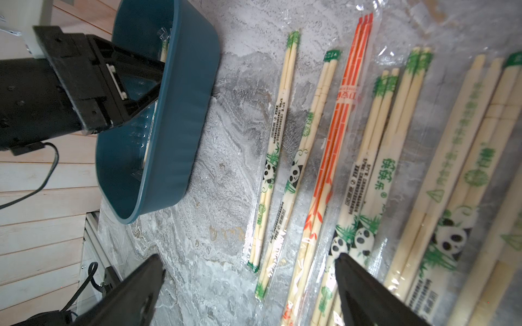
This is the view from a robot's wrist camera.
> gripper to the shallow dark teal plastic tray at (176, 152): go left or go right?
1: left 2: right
1
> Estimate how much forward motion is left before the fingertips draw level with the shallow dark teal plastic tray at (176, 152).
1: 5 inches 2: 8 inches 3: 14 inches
1
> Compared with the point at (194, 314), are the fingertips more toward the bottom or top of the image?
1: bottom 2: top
2
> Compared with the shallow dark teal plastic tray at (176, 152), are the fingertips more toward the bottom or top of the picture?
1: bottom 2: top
1
